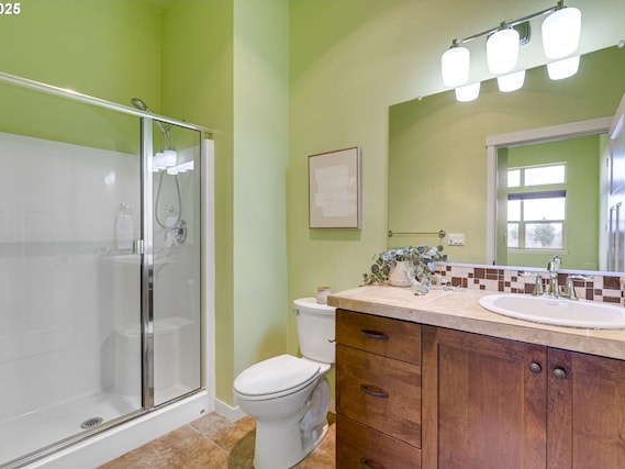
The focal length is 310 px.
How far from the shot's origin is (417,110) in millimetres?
1691

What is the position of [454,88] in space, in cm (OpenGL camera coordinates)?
(72, 74, -156)

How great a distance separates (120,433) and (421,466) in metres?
1.52

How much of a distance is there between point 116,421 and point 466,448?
175 centimetres

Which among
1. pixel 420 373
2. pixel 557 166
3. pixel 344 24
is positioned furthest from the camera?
pixel 344 24

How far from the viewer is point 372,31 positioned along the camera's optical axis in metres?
1.87

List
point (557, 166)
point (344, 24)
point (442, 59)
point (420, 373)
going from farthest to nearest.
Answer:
point (344, 24) → point (442, 59) → point (557, 166) → point (420, 373)

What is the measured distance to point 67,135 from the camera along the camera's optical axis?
2.12 metres

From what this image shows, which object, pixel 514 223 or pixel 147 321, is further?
pixel 147 321

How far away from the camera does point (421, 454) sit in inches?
43.9

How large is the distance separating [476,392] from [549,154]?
106 centimetres

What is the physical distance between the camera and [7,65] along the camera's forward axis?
1.94m

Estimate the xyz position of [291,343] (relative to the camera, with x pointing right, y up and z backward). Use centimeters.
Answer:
(-15, -80, -231)

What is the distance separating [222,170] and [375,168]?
99 centimetres

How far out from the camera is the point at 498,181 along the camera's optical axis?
1471 mm

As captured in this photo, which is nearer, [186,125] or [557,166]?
[557,166]

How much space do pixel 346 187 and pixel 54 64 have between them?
211 cm

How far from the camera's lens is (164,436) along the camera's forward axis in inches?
72.0

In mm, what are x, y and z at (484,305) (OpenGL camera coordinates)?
(635, -262, -1122)

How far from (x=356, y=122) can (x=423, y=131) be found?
0.45m

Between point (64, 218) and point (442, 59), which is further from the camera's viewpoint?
point (64, 218)

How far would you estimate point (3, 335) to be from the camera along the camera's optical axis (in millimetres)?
1896

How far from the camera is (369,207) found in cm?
189
